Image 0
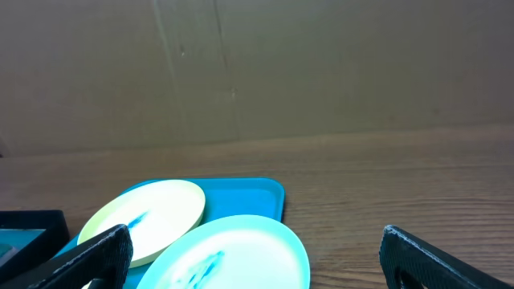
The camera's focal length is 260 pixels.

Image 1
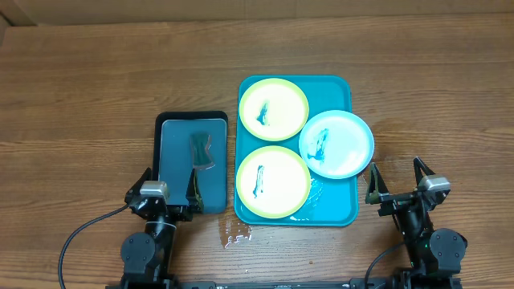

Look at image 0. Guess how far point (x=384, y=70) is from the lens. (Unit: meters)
I'd estimate 0.531 m.

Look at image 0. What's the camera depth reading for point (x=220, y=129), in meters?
0.656 m or so.

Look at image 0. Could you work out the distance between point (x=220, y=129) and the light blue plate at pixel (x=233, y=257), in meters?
The distance is about 0.391 m.

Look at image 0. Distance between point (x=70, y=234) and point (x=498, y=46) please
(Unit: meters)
Close to 0.815 m.

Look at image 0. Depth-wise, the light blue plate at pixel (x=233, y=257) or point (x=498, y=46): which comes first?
The light blue plate at pixel (x=233, y=257) is in front.

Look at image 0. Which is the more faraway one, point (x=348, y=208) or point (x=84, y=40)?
I'd go with point (x=84, y=40).

